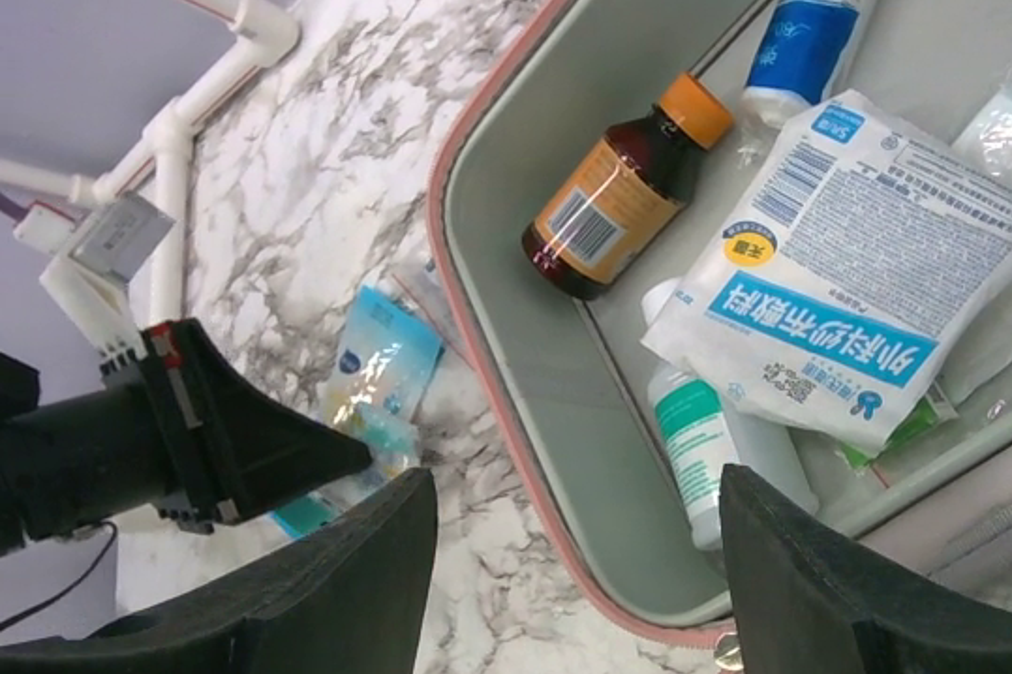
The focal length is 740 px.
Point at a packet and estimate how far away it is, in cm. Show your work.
Position in the image: (849, 269)
Edges: (763, 415), (945, 146)
Span in pixels = √((945 − 763)² + (415 − 146)²) = 325 px
Actual span ≈ 10.3 cm
Distance = focal length × actual span / span in pixels = 740 × 10.3 / 325 = 23.5 cm
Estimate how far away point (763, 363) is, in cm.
23.8
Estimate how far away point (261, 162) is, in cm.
60.9
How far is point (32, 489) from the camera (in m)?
0.294
